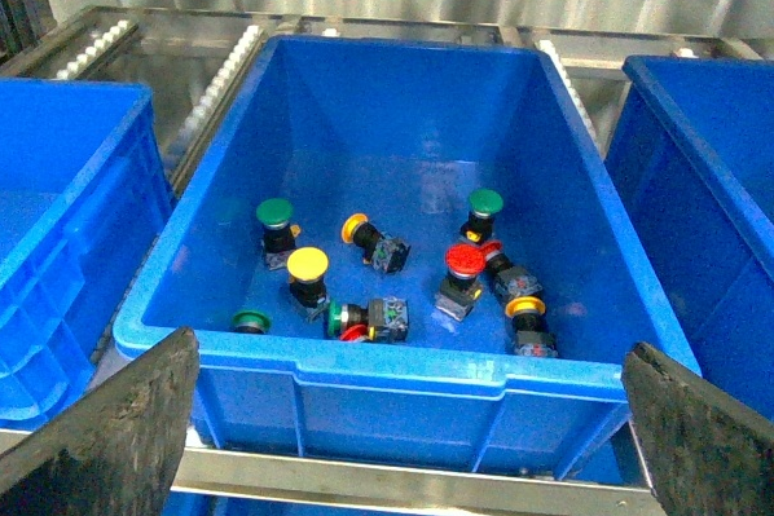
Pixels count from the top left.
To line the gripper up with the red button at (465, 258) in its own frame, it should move 9.8 centimetres right and 20.9 centimetres down.
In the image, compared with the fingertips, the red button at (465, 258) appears higher.
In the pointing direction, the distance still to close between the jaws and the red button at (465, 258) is 36.1 centimetres.
